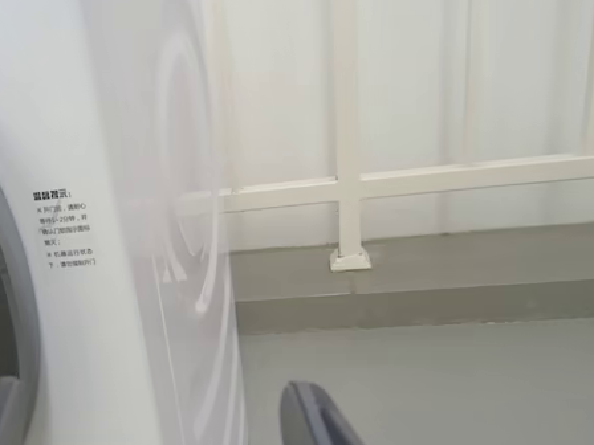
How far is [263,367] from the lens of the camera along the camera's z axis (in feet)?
3.625

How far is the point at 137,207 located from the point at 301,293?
857 millimetres

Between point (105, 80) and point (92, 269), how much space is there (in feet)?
0.328

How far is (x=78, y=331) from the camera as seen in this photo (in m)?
0.365

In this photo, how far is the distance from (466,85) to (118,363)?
3.374 ft

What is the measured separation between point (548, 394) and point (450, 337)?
8.02 inches

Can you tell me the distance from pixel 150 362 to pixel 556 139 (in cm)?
108.5

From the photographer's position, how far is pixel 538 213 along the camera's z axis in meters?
1.392

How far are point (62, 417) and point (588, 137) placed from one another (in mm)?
1130

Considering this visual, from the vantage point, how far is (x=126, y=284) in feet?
1.170

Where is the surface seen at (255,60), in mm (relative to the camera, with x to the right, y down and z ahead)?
(-84, -289, 1259)

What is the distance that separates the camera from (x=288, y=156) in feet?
4.297

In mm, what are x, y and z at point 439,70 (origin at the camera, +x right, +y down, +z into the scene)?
(230, -253, 1274)

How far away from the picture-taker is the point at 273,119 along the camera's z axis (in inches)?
50.85

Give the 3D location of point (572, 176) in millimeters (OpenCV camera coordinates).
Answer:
(459, -69, 1295)

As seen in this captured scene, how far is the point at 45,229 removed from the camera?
34.6cm

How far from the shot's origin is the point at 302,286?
124.1 cm

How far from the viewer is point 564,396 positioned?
999mm
